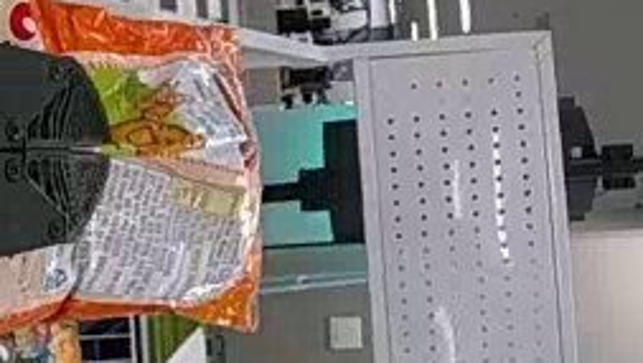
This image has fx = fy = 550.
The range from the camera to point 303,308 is 2.2m.
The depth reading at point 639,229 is 2.2m.
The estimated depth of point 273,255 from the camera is 2.2m.
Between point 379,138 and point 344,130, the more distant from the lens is point 344,130.
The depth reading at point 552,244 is 0.5m.
